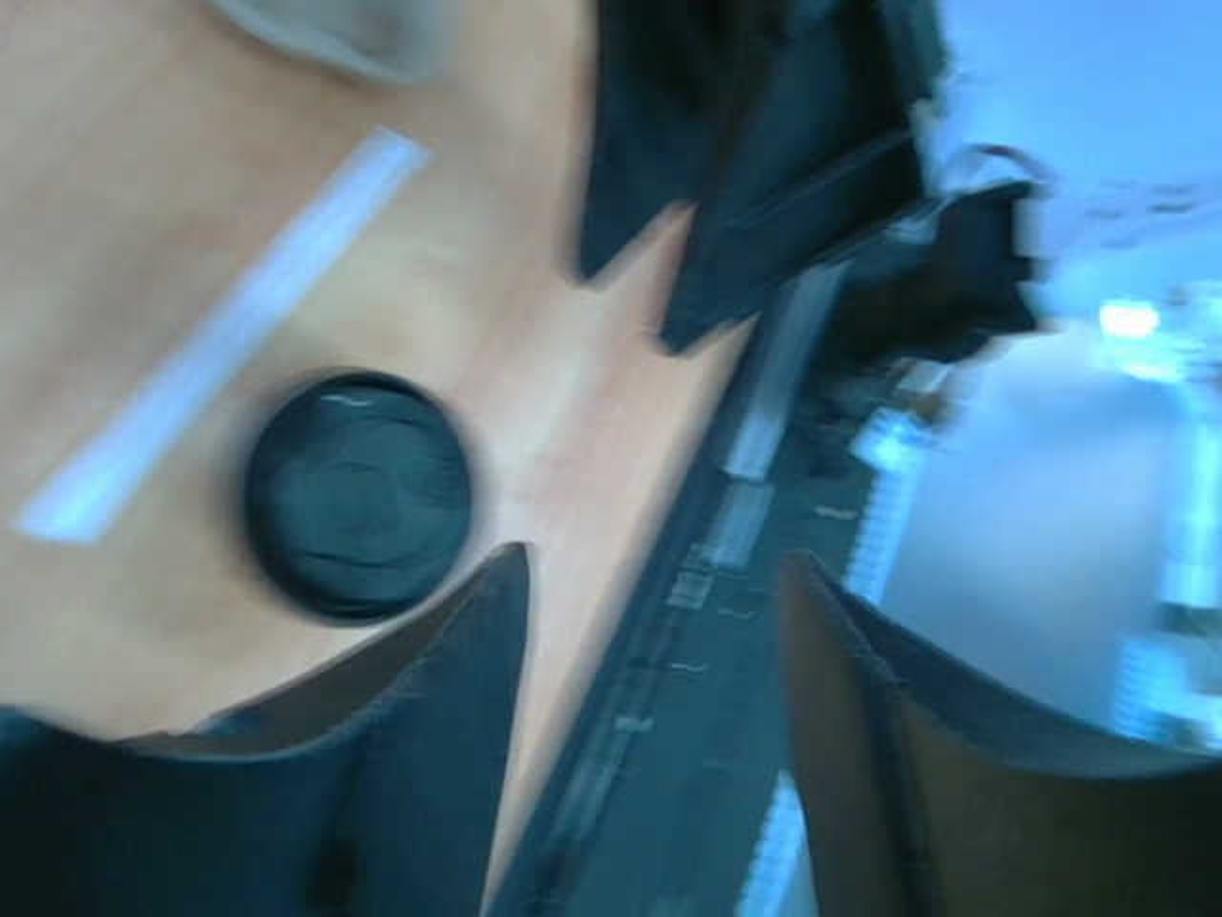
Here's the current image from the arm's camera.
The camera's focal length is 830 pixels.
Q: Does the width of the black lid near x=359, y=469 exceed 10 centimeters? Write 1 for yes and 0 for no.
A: 0
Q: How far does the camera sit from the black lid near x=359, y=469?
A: 27.2 centimeters
